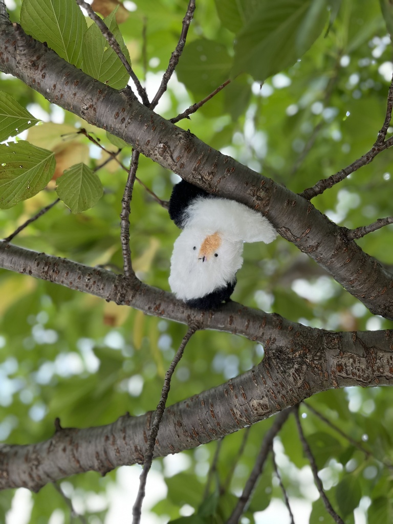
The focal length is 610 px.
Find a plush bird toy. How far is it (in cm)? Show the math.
Pixel: (210, 244)
Endpoints: (199, 308), (217, 197)
Apparent span = √((217 − 199)² + (308 − 197)²) = 112 px
Physical span ≈ 9.0 cm
Depth = focal length × physical span / apparent span = 610 × 9.0 / 112 = 49.0 cm
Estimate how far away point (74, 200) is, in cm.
50.6
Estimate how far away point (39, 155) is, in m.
0.49
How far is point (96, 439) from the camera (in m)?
0.60
